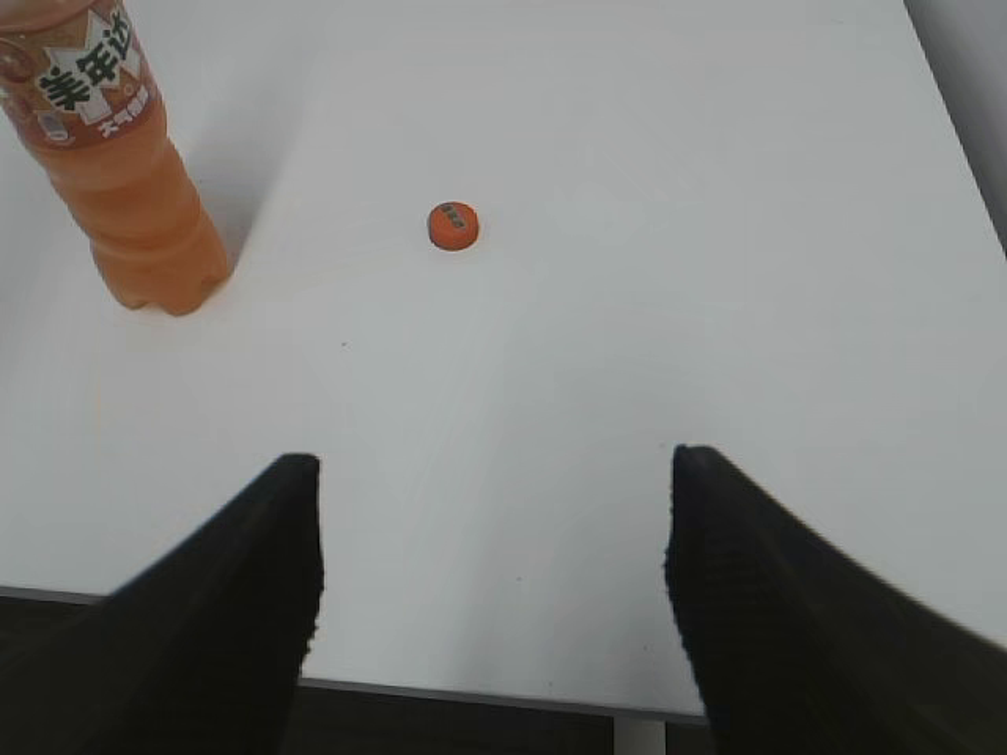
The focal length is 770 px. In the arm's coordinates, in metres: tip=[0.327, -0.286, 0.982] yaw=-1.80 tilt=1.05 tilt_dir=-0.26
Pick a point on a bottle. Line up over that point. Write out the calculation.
Bottle: at (82, 103)
Where the gripper would land: (469, 747)
Gap right in the picture ≈ -0.158 m
Gap up in the picture ≈ 0.215 m
Picture right, in the arm's axes = (cos(yaw), sin(yaw)) = (cos(-1.80), sin(-1.80)) = (-0.227, -0.974)
Picture up, in the arm's axes = (-sin(yaw), cos(yaw)) = (0.974, -0.227)
Move = gap right * picture right + gap up * picture up = -0.158 * (-0.227, -0.974) + 0.215 * (0.974, -0.227) = (0.245, 0.105) m
Goal = tip + move = (0.327, -0.286) + (0.245, 0.105) = (0.572, -0.181) m
Distance to move = sqrt(0.245^2 + 0.105^2) = 0.267 m
Lined up already (within 0.02 m)? 0.267 >= 0.02, so no
